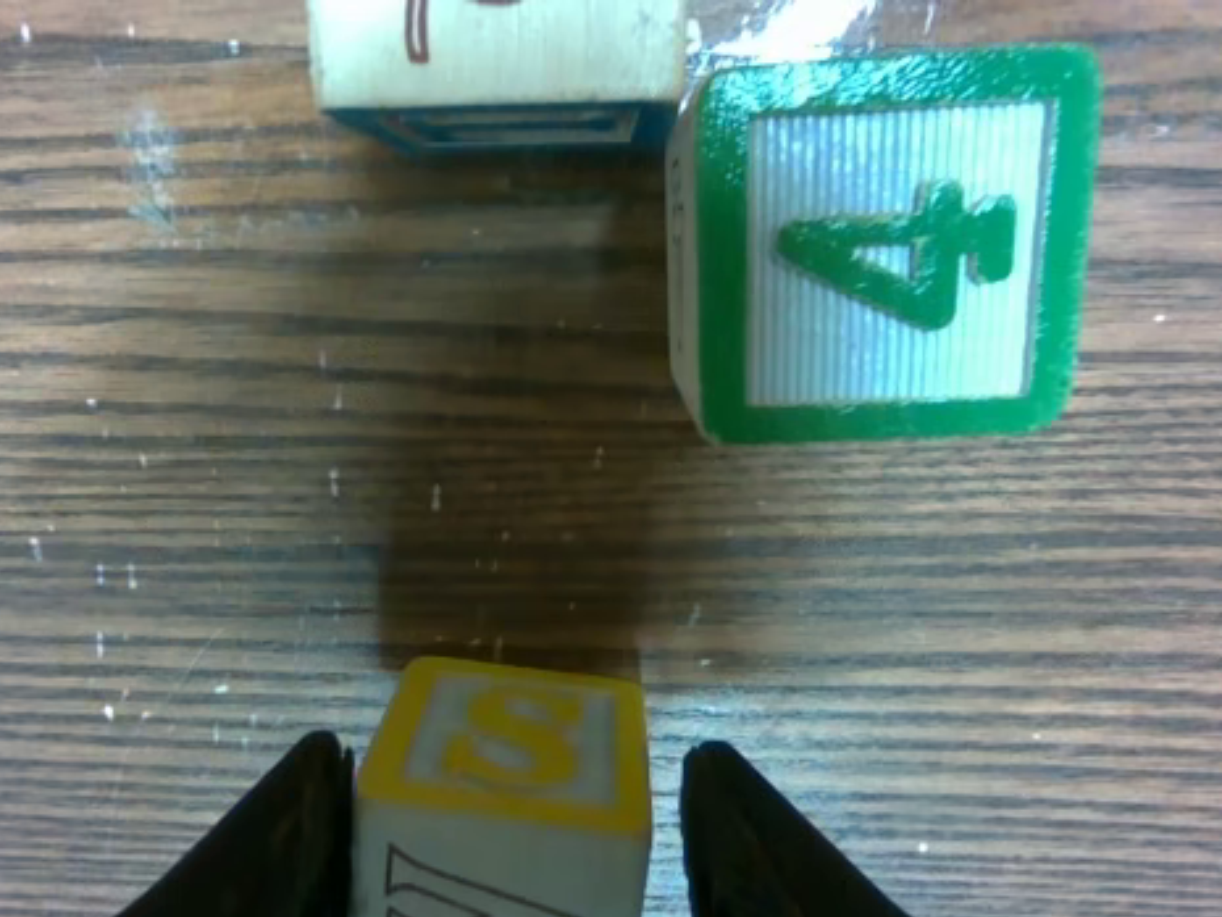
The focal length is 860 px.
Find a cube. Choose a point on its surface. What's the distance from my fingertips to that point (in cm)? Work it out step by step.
Where the fingertips would meet: at (537, 783), depth ≈ 9.5 cm
Cube: at (503, 805), depth ≈ 8.1 cm
Ahead = object depth - fingertip depth = 8.1 - 9.5 = -1.4 cm
Right of the fingertips ≈ -0.3 cm
Down from the fingertips ≈ -0.3 cm
Total distance = √(ahead² + right² + down²) = √((-1.4)² + (-0.3)² + (-0.3)²) = 1.5 cm
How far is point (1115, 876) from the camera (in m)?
0.11
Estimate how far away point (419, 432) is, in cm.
10.4
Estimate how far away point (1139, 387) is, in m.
0.10
